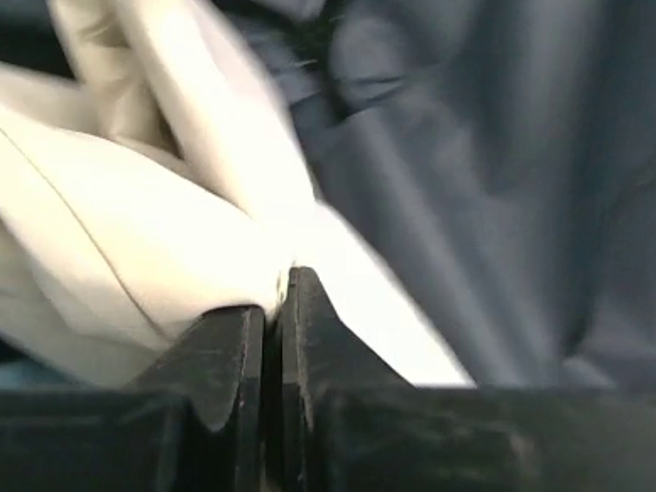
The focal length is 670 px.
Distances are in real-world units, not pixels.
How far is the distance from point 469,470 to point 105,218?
9.1 centimetres

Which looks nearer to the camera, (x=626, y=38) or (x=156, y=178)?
(x=156, y=178)

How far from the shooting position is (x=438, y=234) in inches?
14.82

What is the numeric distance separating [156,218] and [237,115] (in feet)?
0.099

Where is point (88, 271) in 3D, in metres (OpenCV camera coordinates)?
(-0.041, 0.004, 0.110)

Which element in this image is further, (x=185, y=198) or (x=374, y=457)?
(x=185, y=198)

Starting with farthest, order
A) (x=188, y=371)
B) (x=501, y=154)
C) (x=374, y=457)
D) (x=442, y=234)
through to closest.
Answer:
(x=501, y=154) → (x=442, y=234) → (x=188, y=371) → (x=374, y=457)

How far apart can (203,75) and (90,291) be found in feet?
0.154

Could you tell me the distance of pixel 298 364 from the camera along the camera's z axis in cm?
9.1

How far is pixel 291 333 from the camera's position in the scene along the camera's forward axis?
10.1 centimetres

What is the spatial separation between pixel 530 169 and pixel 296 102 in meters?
0.152

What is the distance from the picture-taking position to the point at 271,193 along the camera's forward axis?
131 mm

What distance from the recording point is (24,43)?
301 millimetres

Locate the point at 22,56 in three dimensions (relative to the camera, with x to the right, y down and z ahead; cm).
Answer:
(-14.6, -9.0, 30.3)

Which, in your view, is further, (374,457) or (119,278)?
(119,278)

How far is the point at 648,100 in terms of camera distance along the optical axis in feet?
1.256

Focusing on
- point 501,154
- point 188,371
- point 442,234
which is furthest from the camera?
point 501,154

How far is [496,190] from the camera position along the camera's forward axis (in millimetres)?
424

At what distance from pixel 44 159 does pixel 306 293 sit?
0.053 meters

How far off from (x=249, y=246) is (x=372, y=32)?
1.140 ft

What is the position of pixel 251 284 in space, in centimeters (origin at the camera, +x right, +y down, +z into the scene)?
(-1.3, 0.7, 11.5)

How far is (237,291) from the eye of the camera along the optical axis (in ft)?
0.373

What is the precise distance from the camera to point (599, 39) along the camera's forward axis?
1.304 ft
